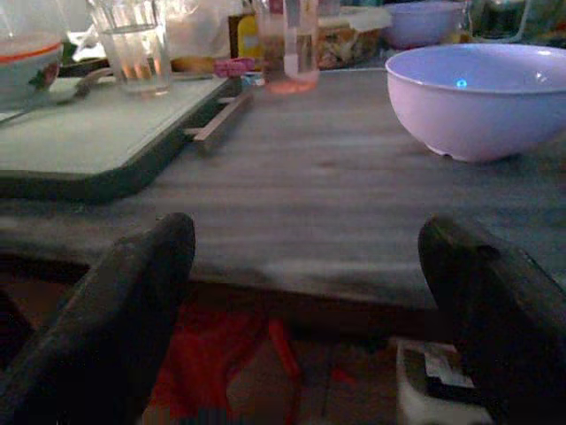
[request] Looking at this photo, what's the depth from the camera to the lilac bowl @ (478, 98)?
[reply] approximately 20.7 cm
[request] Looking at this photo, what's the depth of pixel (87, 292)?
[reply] approximately 6.2 cm
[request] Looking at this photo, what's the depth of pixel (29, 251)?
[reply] approximately 21.9 cm
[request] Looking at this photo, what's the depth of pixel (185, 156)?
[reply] approximately 30.2 cm
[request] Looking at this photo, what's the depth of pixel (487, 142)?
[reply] approximately 22.9 cm
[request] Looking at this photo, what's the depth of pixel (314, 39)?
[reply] approximately 43.2 cm
